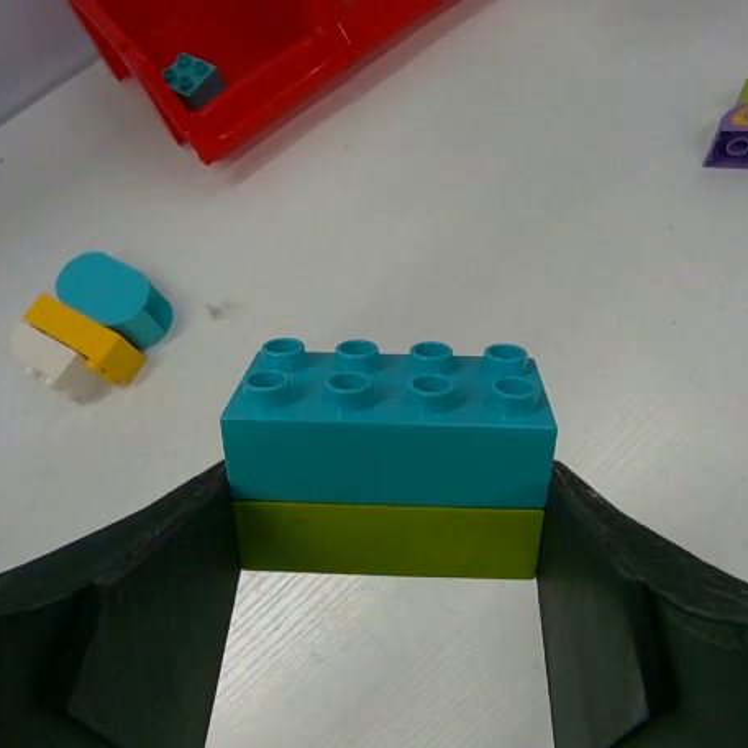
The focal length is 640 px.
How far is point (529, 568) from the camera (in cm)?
13.2
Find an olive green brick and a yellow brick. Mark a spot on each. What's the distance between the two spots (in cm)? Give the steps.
Olive green brick: pixel (284, 537), depth ≈ 13.0 cm
Yellow brick: pixel (105, 351), depth ≈ 35.1 cm
Offset in the image plane ≈ 15.1 cm
Depth offset = 35.1 − 13.0 = 22.1 cm
Straight-line distance = √(offset in the image plane² + depth offset²) = √(15.1² + 22.1²) = 26.8 cm
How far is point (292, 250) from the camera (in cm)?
39.8
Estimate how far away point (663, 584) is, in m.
0.08
